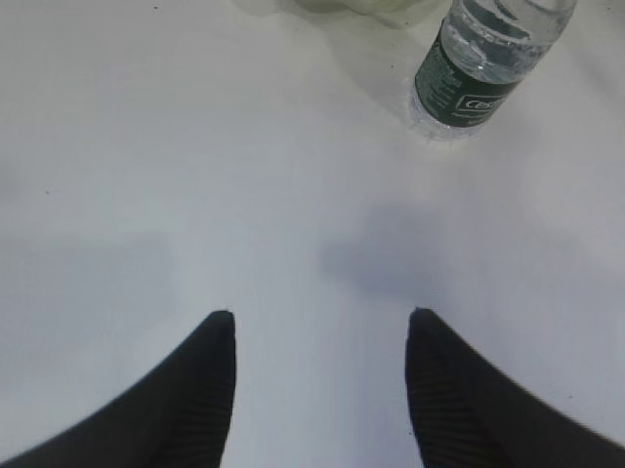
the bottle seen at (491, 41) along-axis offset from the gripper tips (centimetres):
17.2
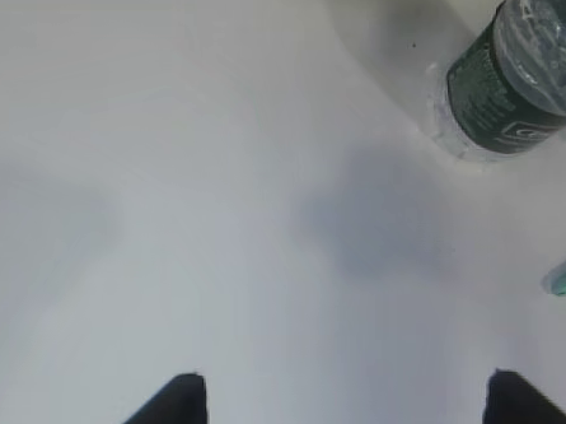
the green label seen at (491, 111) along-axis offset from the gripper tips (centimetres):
17.9
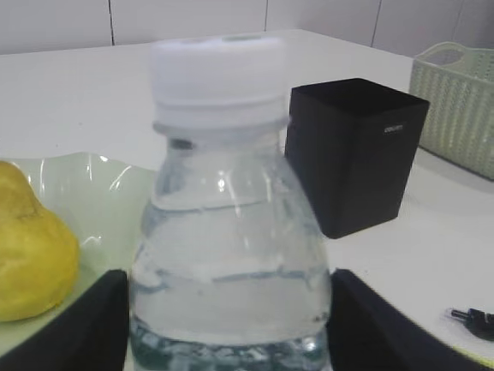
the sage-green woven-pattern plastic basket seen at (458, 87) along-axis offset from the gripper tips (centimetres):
31.9
